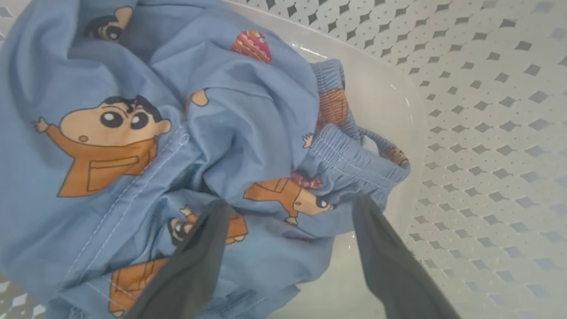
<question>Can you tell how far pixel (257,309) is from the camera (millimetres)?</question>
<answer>I'd say 175 mm.</answer>
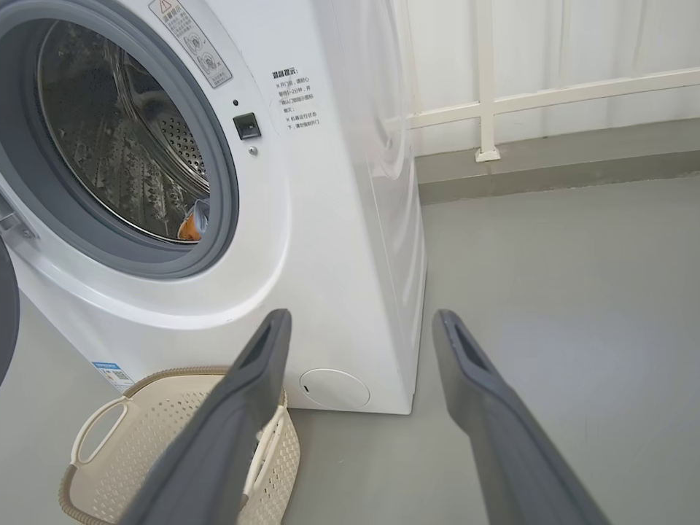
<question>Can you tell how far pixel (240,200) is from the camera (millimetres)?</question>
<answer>I'd say 395 mm.</answer>
